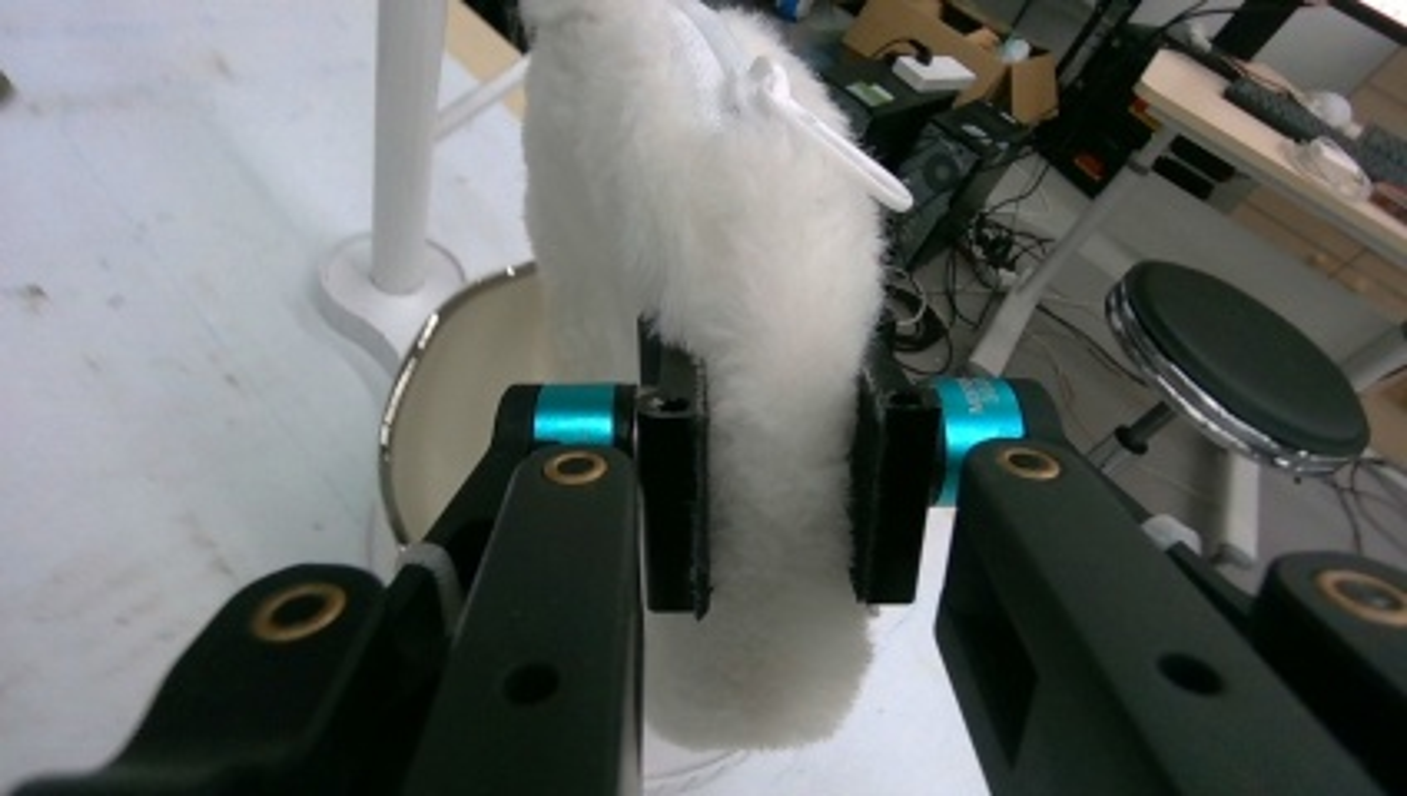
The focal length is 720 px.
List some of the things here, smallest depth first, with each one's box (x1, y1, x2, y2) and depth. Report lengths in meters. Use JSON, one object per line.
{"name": "white desk", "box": [0, 0, 531, 793], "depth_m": 0.244}
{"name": "white stand", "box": [322, 0, 524, 375], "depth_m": 0.293}
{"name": "black round stool", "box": [1088, 262, 1370, 474], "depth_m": 0.806}
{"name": "white desk", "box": [969, 50, 1407, 375], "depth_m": 1.075}
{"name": "white stand", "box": [1341, 325, 1407, 391], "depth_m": 1.364}
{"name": "white stand", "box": [1205, 451, 1261, 567], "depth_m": 1.453}
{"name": "white stand", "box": [966, 126, 1175, 375], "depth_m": 1.517}

